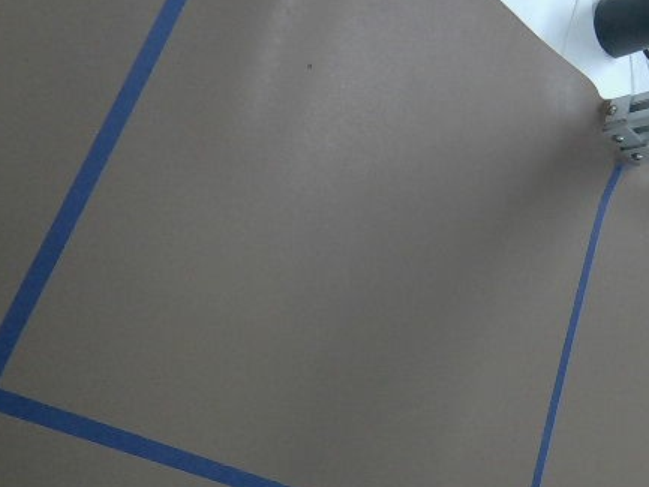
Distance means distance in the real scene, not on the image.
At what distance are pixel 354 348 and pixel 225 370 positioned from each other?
0.091 m

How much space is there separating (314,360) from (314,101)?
16.3 cm

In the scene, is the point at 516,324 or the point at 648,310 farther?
the point at 648,310

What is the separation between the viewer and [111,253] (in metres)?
0.364

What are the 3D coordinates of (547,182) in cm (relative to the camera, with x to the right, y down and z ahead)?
(18.2, -5.0, 56.5)

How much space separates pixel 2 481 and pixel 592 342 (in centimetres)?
45.9

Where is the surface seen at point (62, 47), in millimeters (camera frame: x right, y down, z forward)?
(-133, -99, 358)

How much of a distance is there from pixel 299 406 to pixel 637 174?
1.342 ft

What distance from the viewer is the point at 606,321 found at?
0.597 m

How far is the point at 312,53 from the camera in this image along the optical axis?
1.457ft

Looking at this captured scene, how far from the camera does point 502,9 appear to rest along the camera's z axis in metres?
0.548

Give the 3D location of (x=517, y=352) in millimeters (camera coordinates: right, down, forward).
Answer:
(149, 85, 533)

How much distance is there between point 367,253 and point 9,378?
8.88 inches

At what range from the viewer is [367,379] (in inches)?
17.76

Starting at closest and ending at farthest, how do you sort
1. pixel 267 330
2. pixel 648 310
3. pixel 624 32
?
pixel 267 330 → pixel 648 310 → pixel 624 32

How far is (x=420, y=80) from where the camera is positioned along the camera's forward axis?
494 mm

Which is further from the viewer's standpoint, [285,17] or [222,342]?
[285,17]

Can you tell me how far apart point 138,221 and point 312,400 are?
0.497 feet

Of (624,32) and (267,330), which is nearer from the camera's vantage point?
(267,330)

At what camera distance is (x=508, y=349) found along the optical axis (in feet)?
1.732

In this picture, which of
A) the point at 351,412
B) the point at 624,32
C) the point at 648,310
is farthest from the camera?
the point at 624,32

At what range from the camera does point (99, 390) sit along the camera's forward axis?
356 mm

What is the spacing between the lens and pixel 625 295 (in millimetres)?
617
